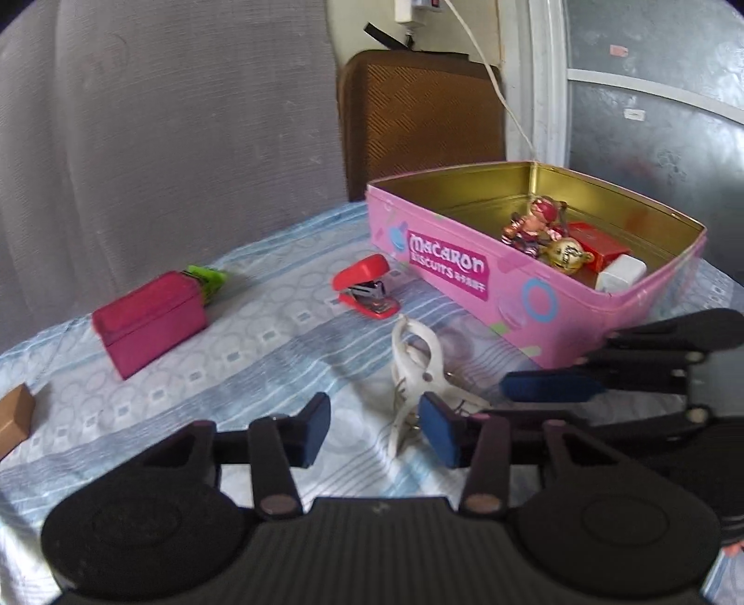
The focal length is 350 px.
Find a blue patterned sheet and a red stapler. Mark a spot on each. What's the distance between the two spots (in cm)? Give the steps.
Blue patterned sheet: at (277, 341), depth ≈ 25.7 cm
Red stapler: at (360, 286), depth ≈ 27.8 cm
Gap in the image plane ≈ 7.6 cm
Depth gap = 27.8 - 25.7 = 2.1 cm
Total distance = √(gap in the image plane² + depth gap²) = √(7.6² + 2.1²) = 7.9 cm
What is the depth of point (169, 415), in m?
0.20
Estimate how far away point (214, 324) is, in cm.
28.6
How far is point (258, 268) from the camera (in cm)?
37.4
